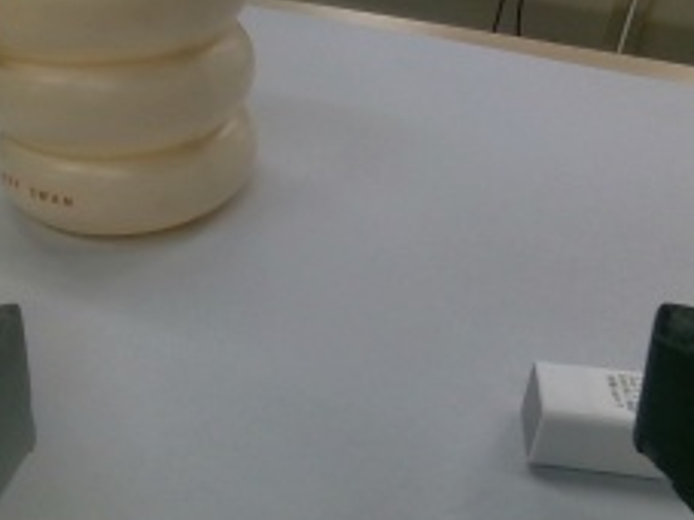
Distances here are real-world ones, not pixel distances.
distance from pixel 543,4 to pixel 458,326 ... 136.8 centimeters
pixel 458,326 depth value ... 20.8 centimeters
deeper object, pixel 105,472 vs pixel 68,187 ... pixel 68,187
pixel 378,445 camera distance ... 16.9 centimeters
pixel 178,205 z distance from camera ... 23.2 centimeters
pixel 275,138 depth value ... 31.1 centimeters
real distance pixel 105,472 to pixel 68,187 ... 10.4 centimeters
